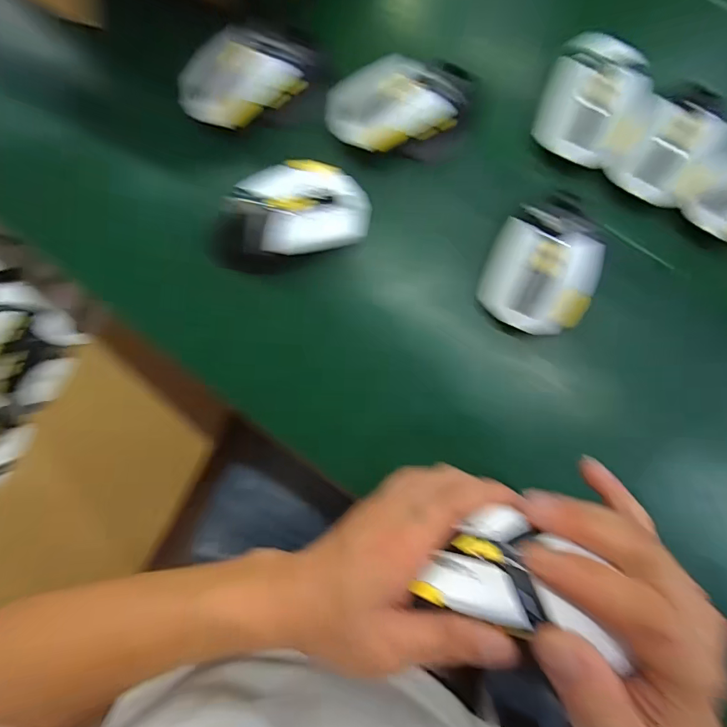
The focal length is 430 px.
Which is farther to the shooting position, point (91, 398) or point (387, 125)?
point (91, 398)

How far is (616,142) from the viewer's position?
339mm

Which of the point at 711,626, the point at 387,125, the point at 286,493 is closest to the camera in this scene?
the point at 711,626

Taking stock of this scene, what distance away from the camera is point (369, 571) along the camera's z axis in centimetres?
23.7

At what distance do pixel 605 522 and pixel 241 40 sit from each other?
1.359 feet

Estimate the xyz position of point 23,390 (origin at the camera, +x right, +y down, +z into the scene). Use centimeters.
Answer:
(-40.2, 3.2, 50.2)

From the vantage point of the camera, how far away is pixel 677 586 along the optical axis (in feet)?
0.658

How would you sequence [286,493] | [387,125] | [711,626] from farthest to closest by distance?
[286,493] > [387,125] > [711,626]

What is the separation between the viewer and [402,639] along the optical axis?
0.741ft

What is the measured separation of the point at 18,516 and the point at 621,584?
55.5cm

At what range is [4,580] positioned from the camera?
442 millimetres

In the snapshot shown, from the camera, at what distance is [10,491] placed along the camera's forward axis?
458 mm

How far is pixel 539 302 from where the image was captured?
32.1 cm

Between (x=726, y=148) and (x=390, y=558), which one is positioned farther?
(x=726, y=148)

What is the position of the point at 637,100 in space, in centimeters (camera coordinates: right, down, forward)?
(21.3, -20.5, 33.1)

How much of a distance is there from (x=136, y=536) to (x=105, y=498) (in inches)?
2.19

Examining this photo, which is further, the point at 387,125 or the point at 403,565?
the point at 387,125

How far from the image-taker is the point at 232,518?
452 millimetres

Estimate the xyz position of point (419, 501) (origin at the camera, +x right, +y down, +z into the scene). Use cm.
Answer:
(3.3, 8.1, 24.9)

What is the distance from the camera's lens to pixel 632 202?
0.354m

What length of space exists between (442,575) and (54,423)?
45.5 centimetres

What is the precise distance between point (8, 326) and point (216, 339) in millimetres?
229

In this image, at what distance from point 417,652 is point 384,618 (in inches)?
0.89
